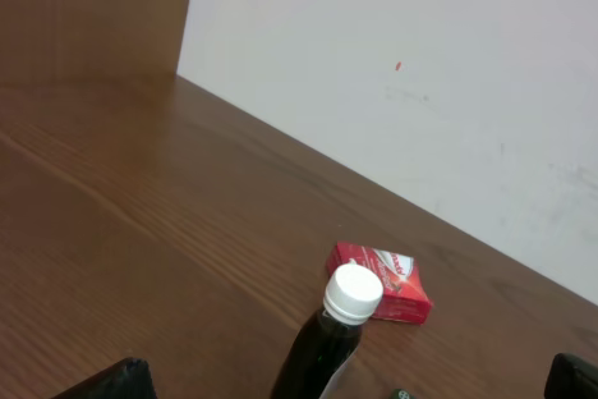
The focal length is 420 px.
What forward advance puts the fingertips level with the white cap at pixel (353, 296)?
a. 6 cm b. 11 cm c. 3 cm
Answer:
b.
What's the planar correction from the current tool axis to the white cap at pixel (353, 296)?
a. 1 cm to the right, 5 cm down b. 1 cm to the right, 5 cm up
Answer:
a.
